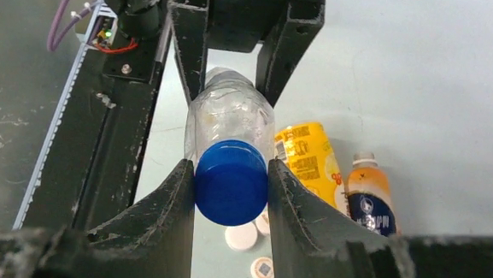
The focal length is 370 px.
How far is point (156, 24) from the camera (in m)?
0.57
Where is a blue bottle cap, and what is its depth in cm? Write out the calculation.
Location: (231, 175)
Edge pixels: (231, 140), (231, 225)
Span in the image = 225 - 140 = 85 px
Real span ~ 3.4 cm
Distance = focal length * real span / span in the image = 370 * 3.4 / 85 = 14.8 cm
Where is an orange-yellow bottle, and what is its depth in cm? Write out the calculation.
Location: (365, 201)
Edge pixels: (337, 201), (389, 191)
Span in the image = sqrt((389 - 337)**2 + (201 - 191)**2) = 53 px
Real span ~ 6.3 cm
Distance = focal length * real span / span in the image = 370 * 6.3 / 53 = 44.0 cm
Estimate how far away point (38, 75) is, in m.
0.54
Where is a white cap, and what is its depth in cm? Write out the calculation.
Location: (242, 235)
Edge pixels: (225, 241), (257, 234)
Span in the image = sqrt((257 - 225)**2 + (241 - 234)**2) = 33 px
Real span ~ 4.0 cm
Distance = focal length * real span / span in the image = 370 * 4.0 / 33 = 44.8 cm
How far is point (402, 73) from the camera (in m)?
0.61
